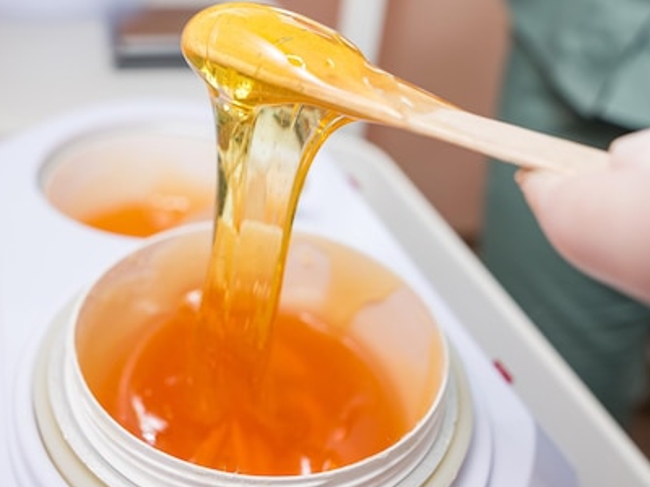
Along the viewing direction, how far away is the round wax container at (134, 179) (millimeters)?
roughly 423 mm
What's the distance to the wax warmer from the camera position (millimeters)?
roughly 299 mm
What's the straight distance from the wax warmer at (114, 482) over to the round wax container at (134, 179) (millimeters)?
roughly 148 mm
